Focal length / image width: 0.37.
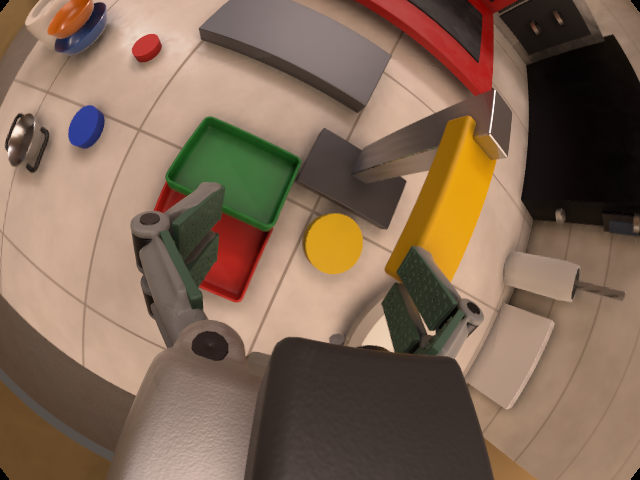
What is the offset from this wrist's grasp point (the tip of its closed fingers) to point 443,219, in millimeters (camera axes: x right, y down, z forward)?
(81, -20, -2)

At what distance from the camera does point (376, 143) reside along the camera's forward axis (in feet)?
0.951

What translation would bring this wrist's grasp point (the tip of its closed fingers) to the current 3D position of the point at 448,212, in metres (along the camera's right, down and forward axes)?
(0.085, -0.025, -0.001)

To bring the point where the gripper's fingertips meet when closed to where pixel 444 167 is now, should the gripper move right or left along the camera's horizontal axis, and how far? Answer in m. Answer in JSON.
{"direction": "right", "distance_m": 0.086}

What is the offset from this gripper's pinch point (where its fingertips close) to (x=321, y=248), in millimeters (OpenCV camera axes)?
(6, 4, 196)

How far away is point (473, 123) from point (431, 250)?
0.097m

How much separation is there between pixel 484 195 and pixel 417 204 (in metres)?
0.055

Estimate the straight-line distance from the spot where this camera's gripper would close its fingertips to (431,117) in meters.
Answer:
0.174

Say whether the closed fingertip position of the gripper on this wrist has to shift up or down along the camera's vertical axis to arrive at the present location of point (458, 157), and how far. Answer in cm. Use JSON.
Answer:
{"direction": "up", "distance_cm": 6.1}

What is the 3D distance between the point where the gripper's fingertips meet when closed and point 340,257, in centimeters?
20.9

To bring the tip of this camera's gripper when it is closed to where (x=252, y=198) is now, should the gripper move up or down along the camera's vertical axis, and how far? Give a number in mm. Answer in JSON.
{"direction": "up", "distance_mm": 61}

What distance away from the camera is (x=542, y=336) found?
377 millimetres

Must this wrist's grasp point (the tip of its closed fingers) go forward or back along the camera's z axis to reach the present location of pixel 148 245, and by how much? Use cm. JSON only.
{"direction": "back", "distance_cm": 6.9}

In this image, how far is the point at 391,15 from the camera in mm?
284

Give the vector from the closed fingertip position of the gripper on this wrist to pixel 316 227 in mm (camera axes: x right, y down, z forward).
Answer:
(-1, -25, 190)

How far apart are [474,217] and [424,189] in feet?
0.139

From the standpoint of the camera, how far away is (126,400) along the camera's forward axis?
1.034 m

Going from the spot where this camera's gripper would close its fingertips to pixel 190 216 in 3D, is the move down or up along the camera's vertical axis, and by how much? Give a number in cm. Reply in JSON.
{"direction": "up", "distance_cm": 1.7}

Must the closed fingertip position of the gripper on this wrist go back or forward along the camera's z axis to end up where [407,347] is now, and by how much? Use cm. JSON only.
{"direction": "back", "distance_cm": 2.5}

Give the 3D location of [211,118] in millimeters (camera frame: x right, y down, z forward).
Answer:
(-145, -163, 265)
